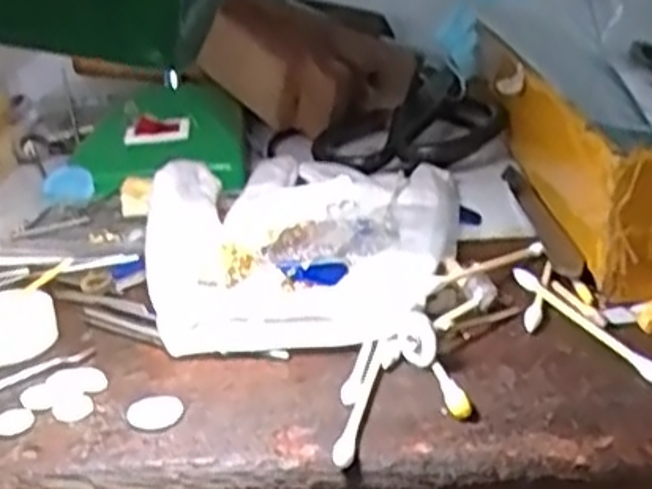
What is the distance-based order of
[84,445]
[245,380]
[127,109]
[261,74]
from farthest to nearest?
1. [261,74]
2. [127,109]
3. [245,380]
4. [84,445]

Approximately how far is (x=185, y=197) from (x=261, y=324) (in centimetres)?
9.8

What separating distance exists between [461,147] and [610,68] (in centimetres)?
7.4

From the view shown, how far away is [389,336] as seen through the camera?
272 mm

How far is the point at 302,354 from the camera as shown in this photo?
27.7 centimetres

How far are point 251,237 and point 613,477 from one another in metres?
0.18

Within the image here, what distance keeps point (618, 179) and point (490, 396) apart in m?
0.07

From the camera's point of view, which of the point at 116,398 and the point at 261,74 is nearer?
the point at 116,398

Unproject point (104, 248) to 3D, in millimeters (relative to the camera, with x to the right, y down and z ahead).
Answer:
(-88, 2, 358)

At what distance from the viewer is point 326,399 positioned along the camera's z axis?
0.832ft

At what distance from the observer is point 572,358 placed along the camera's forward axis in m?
0.26

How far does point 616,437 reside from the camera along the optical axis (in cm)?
22.8

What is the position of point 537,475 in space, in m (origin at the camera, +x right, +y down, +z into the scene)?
(0.051, 0.056, 0.221)

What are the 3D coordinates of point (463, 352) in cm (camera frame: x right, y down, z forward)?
(4.1, 3.2, 27.3)

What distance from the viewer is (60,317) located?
307 millimetres

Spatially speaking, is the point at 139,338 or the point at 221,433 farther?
the point at 139,338

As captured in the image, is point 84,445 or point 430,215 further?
point 430,215

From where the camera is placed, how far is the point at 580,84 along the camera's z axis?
40.0cm

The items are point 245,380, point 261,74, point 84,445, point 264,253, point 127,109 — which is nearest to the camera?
point 84,445

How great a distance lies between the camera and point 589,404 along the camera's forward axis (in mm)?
243

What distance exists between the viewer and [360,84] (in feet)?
1.61

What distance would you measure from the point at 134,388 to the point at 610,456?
132 millimetres

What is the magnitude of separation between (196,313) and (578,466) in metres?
0.13
